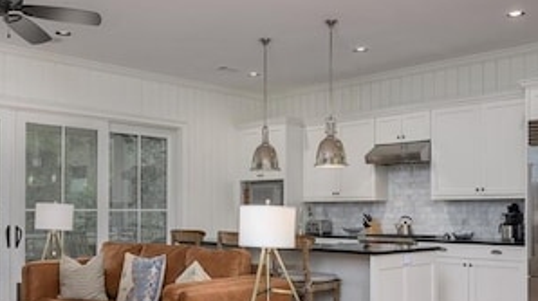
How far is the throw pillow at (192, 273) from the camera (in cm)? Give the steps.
Endpoints: (175, 280), (211, 277)
Real size ≈ 25.1 cm
Size in pixels = √((211 − 175)² + (280 − 277)²) = 36 px
Focal length ≈ 590 px
Distance from the camera = focal length × real size / size in pixels = 590 × 25.1 / 36 = 411.4 cm
